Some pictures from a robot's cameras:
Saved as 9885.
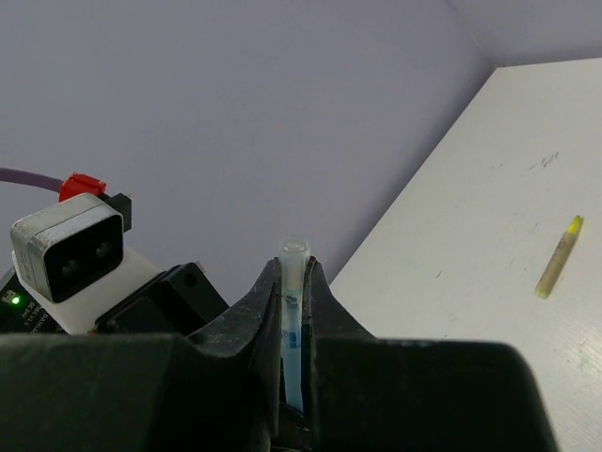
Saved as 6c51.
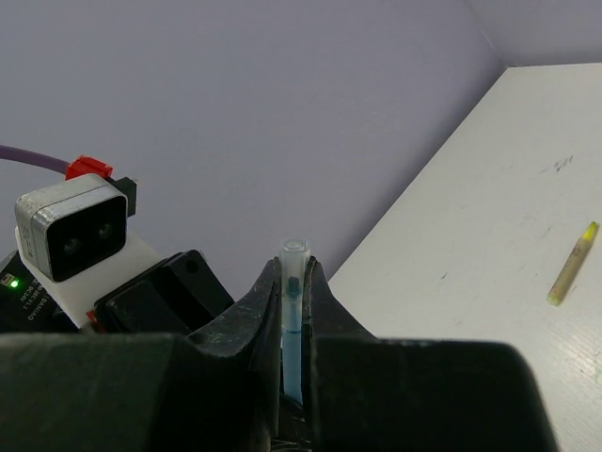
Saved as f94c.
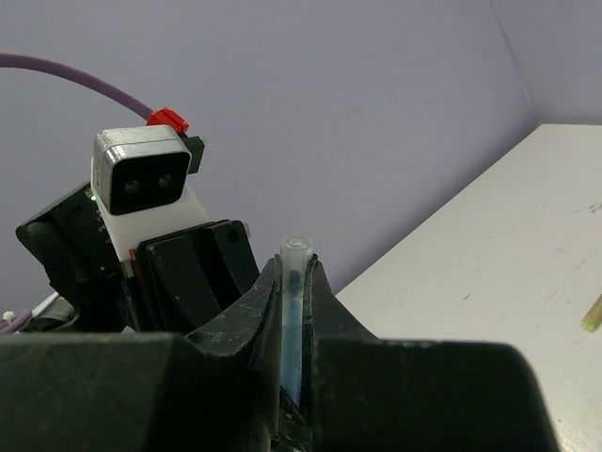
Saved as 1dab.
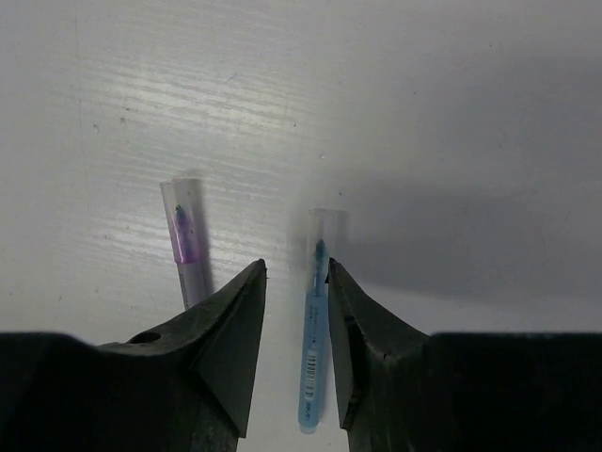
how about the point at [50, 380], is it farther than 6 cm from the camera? no
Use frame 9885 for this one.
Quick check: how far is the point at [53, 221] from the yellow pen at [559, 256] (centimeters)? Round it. roughly 47 cm
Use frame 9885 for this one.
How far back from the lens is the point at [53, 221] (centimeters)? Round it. Around 17 cm.
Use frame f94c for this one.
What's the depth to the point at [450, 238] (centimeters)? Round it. I'd say 65 cm.
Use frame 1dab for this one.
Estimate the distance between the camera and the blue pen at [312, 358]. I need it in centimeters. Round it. Around 18 cm.
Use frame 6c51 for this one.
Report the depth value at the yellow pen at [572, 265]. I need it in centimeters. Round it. Roughly 40 cm.
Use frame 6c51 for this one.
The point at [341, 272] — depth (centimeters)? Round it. Looks like 73 cm.
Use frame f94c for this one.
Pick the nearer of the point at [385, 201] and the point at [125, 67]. The point at [125, 67].
